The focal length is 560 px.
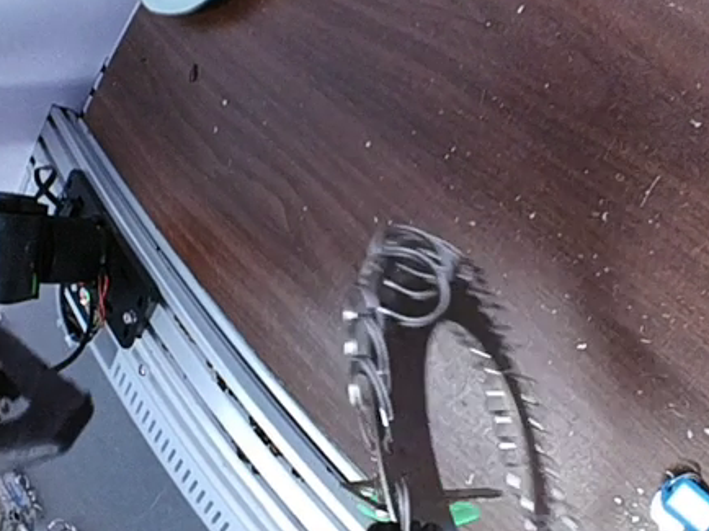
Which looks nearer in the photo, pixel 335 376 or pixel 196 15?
pixel 335 376

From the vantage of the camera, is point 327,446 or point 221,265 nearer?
point 327,446

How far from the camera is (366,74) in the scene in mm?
346

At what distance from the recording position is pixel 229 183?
0.408m

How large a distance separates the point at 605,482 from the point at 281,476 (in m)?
0.221

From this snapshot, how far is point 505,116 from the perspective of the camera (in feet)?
0.970

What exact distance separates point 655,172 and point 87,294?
19.59 inches

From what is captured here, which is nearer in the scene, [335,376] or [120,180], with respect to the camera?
[335,376]

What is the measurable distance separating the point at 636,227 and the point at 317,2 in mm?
267

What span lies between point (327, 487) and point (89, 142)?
415 mm

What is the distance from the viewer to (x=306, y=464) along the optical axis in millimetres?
365

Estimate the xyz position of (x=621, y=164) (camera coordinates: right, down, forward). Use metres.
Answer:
(0.138, -0.052, 0.262)

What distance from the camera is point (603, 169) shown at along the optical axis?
267mm

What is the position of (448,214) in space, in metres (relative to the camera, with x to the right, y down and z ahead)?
(0.054, -0.029, 0.314)

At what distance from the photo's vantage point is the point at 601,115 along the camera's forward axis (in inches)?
10.50

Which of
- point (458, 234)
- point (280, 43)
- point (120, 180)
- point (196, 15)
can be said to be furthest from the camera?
point (120, 180)

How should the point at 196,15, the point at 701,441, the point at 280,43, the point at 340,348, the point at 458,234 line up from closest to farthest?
1. the point at 701,441
2. the point at 458,234
3. the point at 340,348
4. the point at 280,43
5. the point at 196,15

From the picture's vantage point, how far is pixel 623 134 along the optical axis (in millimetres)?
261

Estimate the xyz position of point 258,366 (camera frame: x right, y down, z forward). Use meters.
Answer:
(-0.068, 0.072, 0.388)

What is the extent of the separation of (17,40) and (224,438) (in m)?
0.465

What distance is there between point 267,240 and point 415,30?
0.174 metres

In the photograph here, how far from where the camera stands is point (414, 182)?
0.326 meters

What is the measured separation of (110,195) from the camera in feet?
1.606
